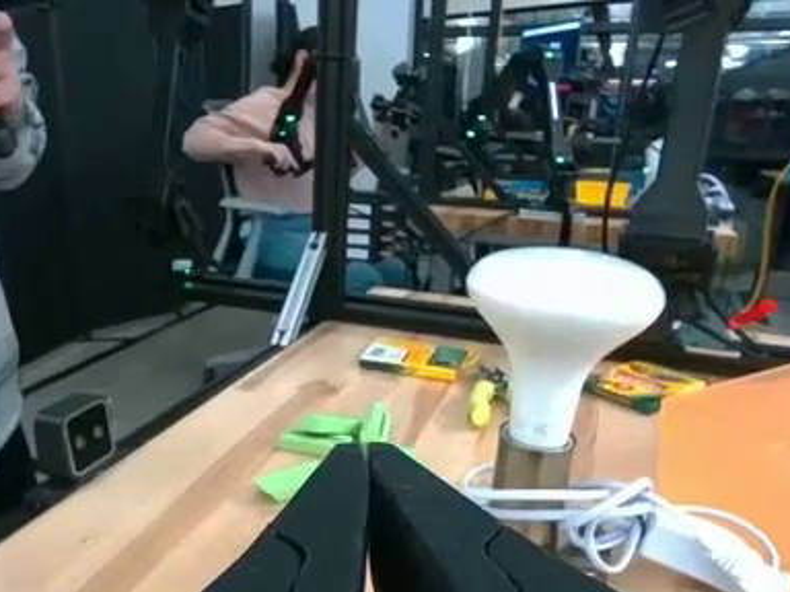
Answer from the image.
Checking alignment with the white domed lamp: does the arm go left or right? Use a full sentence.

To center on the white domed lamp, the arm must translate right.

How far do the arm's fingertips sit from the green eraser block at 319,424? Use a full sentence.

The gap from the gripper tips to the green eraser block at 319,424 is around 410 mm.

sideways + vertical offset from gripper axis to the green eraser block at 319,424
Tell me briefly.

Shift 6 mm left and 171 mm down.

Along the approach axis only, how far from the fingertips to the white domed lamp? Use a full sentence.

Only counting the approach direction, the white domed lamp is forward of the fingertip plane by 204 mm.

